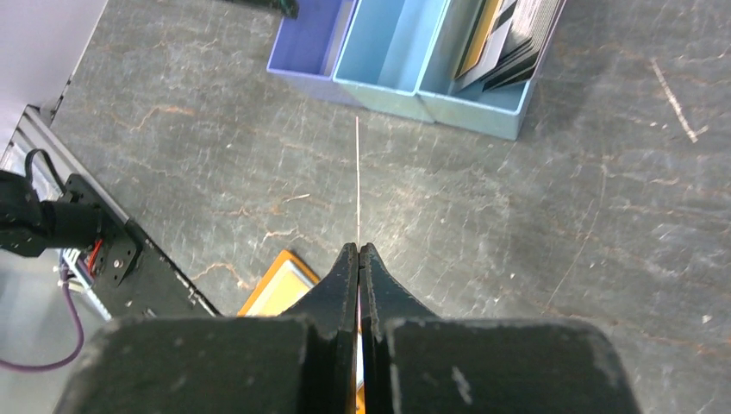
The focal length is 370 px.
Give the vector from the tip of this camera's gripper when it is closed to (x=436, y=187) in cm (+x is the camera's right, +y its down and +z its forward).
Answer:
(6.7, -3.5, 18.4)

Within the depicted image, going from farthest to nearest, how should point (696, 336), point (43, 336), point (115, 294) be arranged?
point (43, 336) → point (115, 294) → point (696, 336)

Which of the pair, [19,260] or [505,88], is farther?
[19,260]

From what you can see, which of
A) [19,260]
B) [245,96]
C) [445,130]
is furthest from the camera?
[19,260]

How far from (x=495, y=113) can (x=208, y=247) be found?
1.140 feet

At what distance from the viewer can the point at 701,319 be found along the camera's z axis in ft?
0.819

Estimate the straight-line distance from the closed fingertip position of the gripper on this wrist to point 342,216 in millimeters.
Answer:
221

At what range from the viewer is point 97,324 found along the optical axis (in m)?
0.501

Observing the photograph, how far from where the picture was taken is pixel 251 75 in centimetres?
44.0

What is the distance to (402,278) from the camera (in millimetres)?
337

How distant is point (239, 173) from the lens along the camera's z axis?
1.414 feet

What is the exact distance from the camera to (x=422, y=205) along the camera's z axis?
0.337 meters

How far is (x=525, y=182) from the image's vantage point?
304 mm

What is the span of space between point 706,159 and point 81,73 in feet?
2.583

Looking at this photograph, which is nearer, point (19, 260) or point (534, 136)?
point (534, 136)

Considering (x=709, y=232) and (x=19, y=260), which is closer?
(x=709, y=232)

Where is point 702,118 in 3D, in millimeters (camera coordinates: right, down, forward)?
(239, -63, 261)

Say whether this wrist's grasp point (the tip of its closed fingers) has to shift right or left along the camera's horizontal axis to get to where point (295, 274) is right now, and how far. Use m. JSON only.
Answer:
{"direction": "left", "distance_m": 0.066}

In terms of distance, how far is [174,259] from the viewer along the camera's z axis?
1.505 ft

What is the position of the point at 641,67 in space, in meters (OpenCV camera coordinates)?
(0.210, -0.106, 0.279)

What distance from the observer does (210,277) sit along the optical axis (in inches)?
17.00

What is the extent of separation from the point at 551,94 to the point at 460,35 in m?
0.088

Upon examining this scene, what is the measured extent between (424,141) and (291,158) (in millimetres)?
146

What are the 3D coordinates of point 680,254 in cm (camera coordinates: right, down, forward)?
(22.1, 3.2, 25.8)

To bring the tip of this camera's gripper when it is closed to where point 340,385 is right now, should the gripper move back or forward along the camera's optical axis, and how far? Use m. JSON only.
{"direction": "back", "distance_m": 0.095}

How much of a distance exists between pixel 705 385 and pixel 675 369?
0.055 feet

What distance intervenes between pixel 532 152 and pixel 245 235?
11.93 inches
